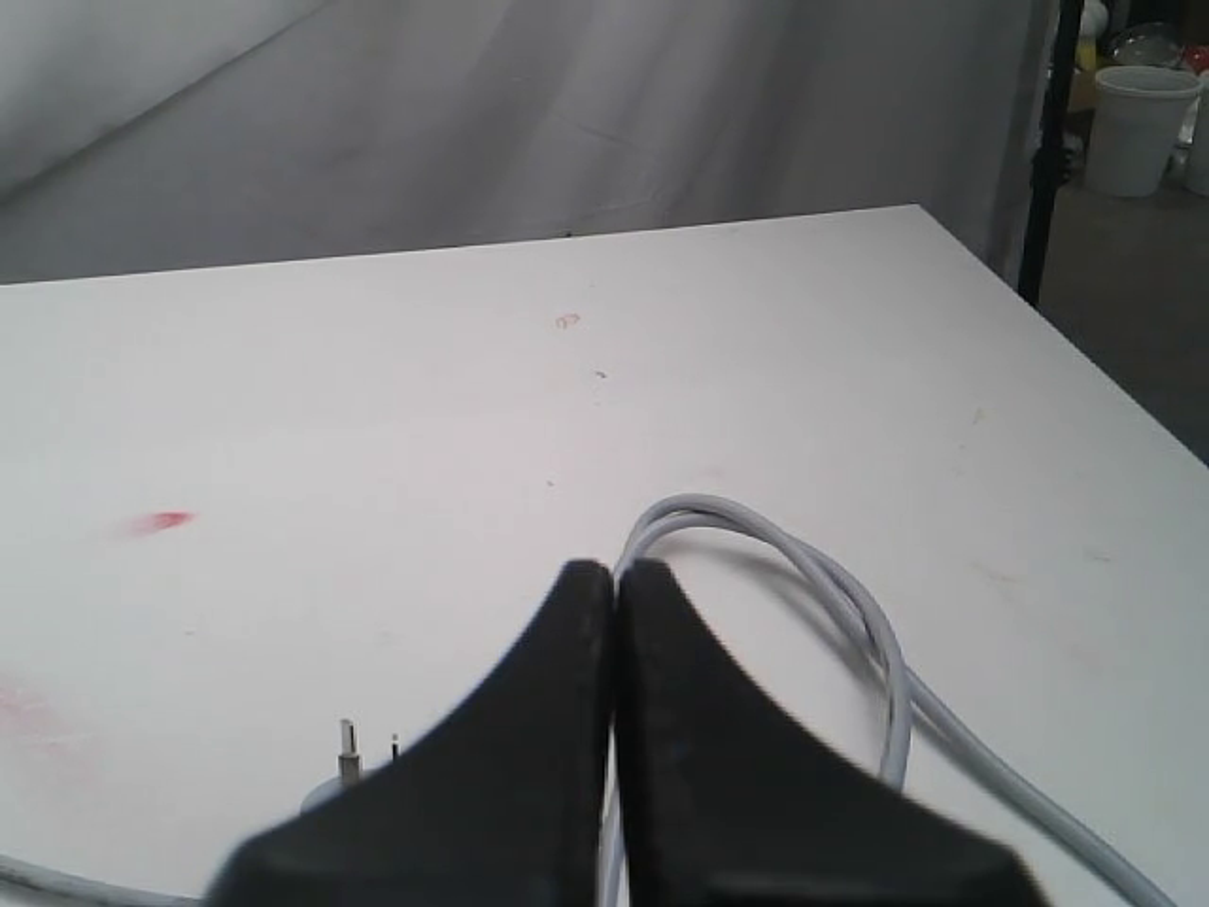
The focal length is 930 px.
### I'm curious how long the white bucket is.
0.35 m

